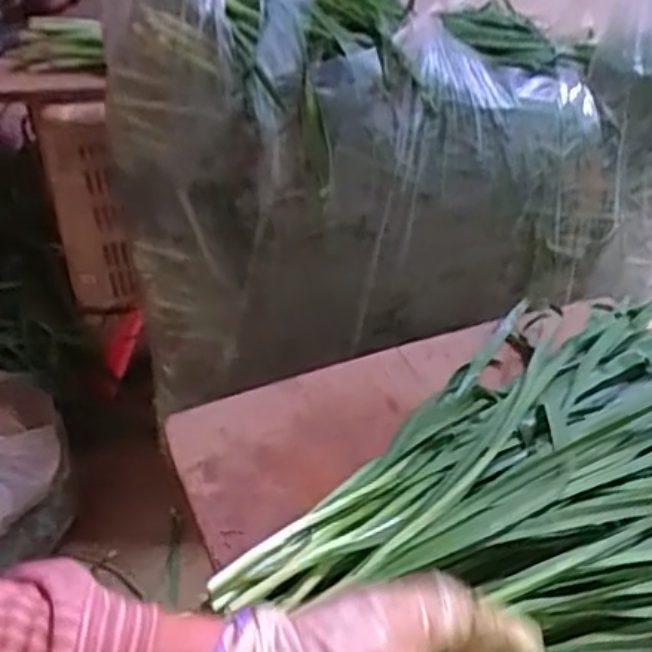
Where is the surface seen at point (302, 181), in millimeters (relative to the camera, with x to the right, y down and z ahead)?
(-19, -131, 790)

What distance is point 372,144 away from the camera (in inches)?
30.45

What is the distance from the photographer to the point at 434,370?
2.214ft

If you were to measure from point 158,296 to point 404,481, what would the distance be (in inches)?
17.04

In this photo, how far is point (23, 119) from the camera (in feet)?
5.047

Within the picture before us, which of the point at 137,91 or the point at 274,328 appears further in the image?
the point at 274,328

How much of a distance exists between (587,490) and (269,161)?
1.438 ft

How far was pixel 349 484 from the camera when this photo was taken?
546mm

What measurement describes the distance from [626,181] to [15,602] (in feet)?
2.317

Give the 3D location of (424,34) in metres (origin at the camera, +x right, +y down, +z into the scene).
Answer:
(0.090, -0.258, 0.764)

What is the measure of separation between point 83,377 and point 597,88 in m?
0.728

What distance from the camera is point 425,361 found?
0.688m

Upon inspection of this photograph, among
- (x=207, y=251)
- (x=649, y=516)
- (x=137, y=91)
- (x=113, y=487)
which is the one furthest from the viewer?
(x=113, y=487)

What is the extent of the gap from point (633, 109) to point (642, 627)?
53.1 centimetres

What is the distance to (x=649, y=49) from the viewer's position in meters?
0.793

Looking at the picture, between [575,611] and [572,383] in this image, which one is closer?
[575,611]

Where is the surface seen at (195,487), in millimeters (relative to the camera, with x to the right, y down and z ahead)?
(-93, 118, 600)

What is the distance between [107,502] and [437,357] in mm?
513

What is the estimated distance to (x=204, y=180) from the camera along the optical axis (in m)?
0.793

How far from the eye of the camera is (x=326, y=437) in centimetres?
62.5

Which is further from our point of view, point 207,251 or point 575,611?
point 207,251

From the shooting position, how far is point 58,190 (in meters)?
1.157

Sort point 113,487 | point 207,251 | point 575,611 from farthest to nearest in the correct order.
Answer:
1. point 113,487
2. point 207,251
3. point 575,611
